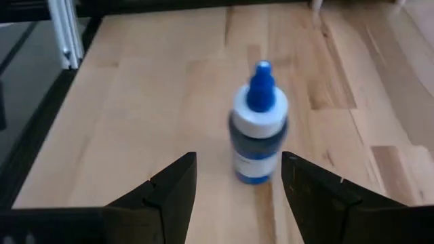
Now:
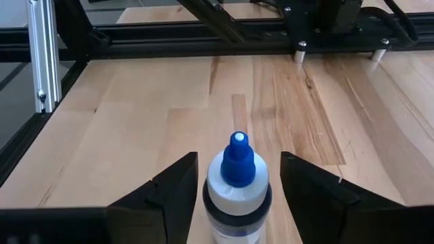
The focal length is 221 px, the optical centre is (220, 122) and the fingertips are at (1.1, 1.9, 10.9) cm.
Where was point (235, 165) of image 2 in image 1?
[259, 93]
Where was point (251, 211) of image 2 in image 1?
[270, 136]
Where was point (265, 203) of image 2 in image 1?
[282, 129]
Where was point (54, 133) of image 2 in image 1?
[81, 89]
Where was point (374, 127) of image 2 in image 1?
[388, 73]
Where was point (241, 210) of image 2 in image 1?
[261, 133]
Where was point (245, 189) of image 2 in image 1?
[266, 115]
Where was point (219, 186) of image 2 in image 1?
[243, 111]
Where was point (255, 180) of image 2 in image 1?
[275, 108]
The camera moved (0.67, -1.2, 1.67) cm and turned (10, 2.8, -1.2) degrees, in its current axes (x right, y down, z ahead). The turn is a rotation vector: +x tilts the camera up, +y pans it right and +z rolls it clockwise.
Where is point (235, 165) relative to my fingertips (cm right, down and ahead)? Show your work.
Same point in image 1: (259, 93)
Lens distortion: small
Without the rotation = (259, 93) rotated by (-10, -2.8, 1.2) degrees = (248, 133)
Shift in y = 133 - 165 = -32 px
Pixels from centre = 133 - 122 = 11 px
Depth = (focal length * move down - pixels from centre * move ahead) / shift = (221 * (-1.2) - 11 * 1.67) / (-32) = (-265.2 - 18.37) / (-32) = -283.57 / (-32) = 8.9 cm
Right of the camera = (x - centre x) * depth / focal length = (235 - 220) * 8.9 / 221 = 0.6 cm
Down from the camera = (y - centre y) * depth / focal length = (165 - 122) * 8.9 / 221 = 1.7 cm
From the fingertips = (right, down, depth) - fingertips = (0.6, 1.7, 8.9) - (1.1, 1.9, 10.9) = (-0.5, -0.2, -2.0) cm
Between the fingers? yes
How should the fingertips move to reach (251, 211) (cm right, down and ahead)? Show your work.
Same point in image 1: (270, 136)
Lens distortion: small
Without the rotation = (270, 136) rotated by (-10, -2.8, 1.2) degrees = (259, 176)
Shift in y = 176 - 211 = -35 px
Pixels from centre = 176 - 122 = 54 px
Depth = (focal length * move down - pixels from centre * move ahead) / shift = (221 * (-1.2) - 54 * 1.67) / (-35) = (-265.2 - 90.18) / (-35) = -355.38 / (-35) = 10.2 cm
Right of the camera = (x - centre x) * depth / focal length = (251 - 220) * 10.2 / 221 = 1.4 cm
Down from the camera = (y - centre y) * depth / focal length = (211 - 122) * 10.2 / 221 = 4.1 cm
From the fingertips = (right, down, depth) - fingertips = (1.4, 4.1, 10.2) - (1.1, 1.9, 10.9) = (0.3, 2.2, -0.7) cm
Between the fingers? no
